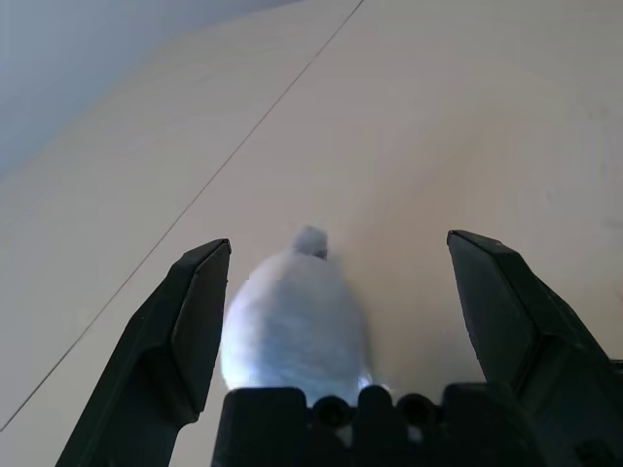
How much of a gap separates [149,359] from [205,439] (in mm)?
162

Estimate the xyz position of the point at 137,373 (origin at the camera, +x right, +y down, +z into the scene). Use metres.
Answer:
(-0.033, 0.026, 0.072)

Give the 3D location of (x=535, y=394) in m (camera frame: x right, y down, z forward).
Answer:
(0.045, 0.032, 0.077)

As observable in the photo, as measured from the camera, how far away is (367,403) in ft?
0.205

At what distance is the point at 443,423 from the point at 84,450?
0.055m

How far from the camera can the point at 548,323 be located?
2.90 inches

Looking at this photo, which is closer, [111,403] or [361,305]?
[111,403]

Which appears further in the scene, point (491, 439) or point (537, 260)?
point (537, 260)

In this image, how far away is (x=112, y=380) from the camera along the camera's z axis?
0.222 feet

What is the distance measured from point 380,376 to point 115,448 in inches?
5.99

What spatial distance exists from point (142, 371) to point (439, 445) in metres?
0.054

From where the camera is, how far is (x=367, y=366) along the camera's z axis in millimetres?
197

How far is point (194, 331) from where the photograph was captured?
0.291ft

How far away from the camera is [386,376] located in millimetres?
193

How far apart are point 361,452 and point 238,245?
25.8 centimetres

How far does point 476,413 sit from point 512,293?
3.4 cm

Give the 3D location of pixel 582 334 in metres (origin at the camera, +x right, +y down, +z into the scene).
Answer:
(0.051, 0.018, 0.071)

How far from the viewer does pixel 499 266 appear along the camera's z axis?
0.092m

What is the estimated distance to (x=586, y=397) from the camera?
0.066 meters

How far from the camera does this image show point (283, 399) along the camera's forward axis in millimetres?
63

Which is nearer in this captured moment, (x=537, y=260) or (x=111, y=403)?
(x=111, y=403)
